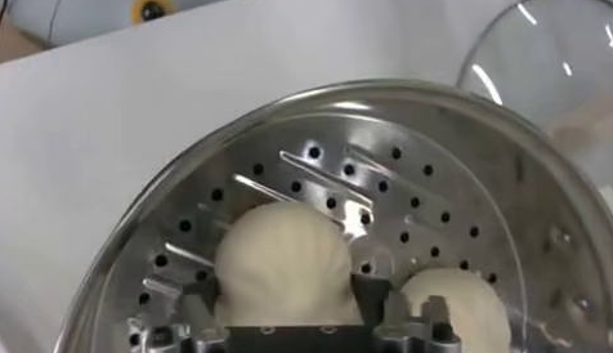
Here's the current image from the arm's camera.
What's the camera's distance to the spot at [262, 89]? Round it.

It's 40 cm away.

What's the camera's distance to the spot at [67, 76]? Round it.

It's 35 cm away.

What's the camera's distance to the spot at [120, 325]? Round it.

It's 22 cm away.

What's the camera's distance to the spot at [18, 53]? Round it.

It's 97 cm away.

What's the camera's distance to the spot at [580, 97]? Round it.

It's 51 cm away.

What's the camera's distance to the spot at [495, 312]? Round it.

It's 25 cm away.

